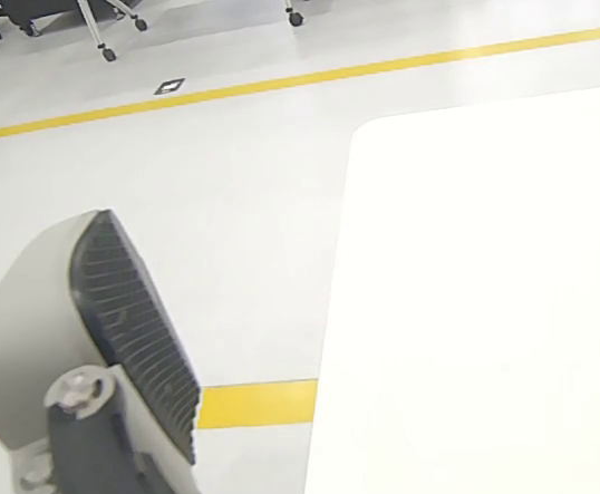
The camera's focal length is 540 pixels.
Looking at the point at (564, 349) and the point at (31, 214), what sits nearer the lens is the point at (564, 349).
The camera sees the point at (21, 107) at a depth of 2.87 metres.
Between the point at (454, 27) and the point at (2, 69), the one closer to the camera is the point at (454, 27).
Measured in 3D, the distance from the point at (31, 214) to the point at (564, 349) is 2.11 metres.
